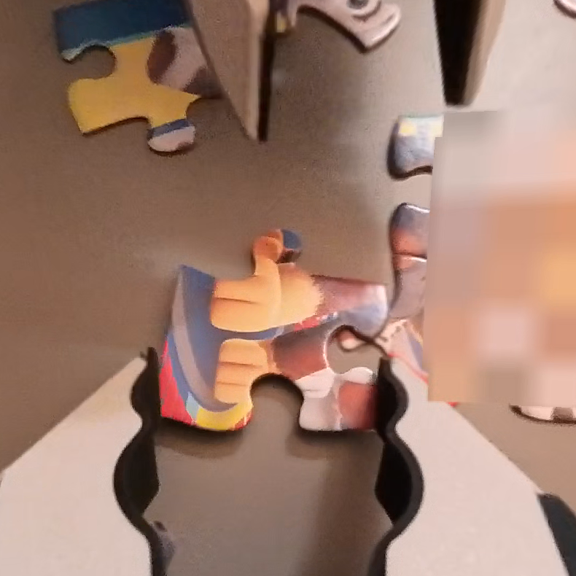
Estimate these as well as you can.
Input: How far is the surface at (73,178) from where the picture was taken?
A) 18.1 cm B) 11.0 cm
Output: A) 18.1 cm
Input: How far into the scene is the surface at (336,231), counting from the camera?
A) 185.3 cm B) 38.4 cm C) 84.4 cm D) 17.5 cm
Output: D) 17.5 cm
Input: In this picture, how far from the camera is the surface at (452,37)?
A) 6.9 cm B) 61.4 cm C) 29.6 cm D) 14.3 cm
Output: D) 14.3 cm
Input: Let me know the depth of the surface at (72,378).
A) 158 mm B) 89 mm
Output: A) 158 mm
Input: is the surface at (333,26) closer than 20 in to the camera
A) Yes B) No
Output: A) Yes
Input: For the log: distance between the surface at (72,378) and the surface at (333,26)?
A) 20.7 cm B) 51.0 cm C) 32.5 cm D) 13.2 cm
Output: D) 13.2 cm
